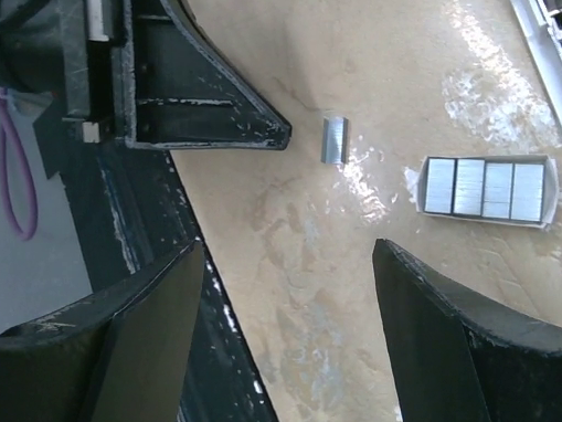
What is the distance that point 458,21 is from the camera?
0.224 meters

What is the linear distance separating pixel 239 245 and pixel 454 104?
0.507 feet

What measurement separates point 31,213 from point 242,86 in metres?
0.277

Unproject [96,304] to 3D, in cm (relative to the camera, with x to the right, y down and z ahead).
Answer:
(-3.8, 1.9, 9.1)

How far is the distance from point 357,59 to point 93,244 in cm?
24.5

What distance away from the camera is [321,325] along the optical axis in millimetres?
250

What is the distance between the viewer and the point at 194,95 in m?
0.219

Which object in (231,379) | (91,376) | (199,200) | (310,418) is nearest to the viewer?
(91,376)

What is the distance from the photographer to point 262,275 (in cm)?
27.4

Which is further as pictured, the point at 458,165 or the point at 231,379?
the point at 231,379

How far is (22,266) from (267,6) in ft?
1.031

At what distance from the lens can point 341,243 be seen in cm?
24.8

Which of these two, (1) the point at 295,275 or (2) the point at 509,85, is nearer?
(2) the point at 509,85

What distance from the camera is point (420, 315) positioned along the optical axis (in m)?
0.095

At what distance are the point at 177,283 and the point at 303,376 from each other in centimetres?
16.1

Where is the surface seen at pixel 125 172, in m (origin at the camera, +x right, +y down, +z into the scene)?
(-0.121, -0.030, 0.339)

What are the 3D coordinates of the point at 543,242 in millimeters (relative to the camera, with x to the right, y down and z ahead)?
(121, 15, 196)

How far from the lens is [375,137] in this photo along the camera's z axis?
243 millimetres

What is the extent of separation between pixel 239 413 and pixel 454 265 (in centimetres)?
15.6

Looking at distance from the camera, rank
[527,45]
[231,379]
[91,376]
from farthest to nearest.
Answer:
[231,379], [527,45], [91,376]

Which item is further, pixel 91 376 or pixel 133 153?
pixel 133 153

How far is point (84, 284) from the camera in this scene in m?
0.351

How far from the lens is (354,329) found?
24.0cm
